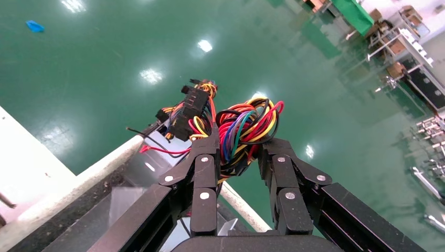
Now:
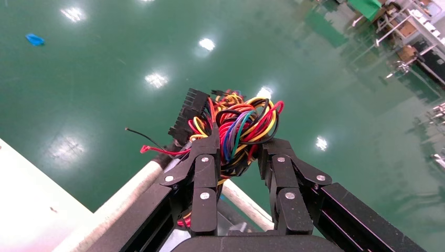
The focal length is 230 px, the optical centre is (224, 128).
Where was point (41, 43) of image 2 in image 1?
[40, 30]
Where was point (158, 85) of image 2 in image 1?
[152, 80]
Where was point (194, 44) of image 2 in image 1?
[191, 44]
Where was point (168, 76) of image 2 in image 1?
[162, 72]
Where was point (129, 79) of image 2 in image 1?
[124, 72]
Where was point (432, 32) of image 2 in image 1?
[419, 52]
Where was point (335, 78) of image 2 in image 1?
[325, 88]
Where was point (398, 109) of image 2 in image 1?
[383, 123]
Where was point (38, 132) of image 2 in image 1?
[31, 115]
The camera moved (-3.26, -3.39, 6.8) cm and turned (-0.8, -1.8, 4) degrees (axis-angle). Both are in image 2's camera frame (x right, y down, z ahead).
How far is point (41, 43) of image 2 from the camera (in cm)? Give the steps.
Match in image 1: (40, 30)
Lens distortion: small
Without the rotation = (40, 30) rotated by (0.8, 1.8, -4) degrees = (44, 41)
Shift in x = 44 - 41 = 3 px, too small to triangulate
Depth ≈ 132.7 cm
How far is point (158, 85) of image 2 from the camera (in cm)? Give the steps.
Match in image 1: (152, 80)
Lens distortion: small
Without the rotation = (152, 80) rotated by (0.8, 1.8, -4) degrees = (156, 82)
Shift in y = 82 - 85 = -3 px, too small to triangulate
Depth ≈ 162.9 cm
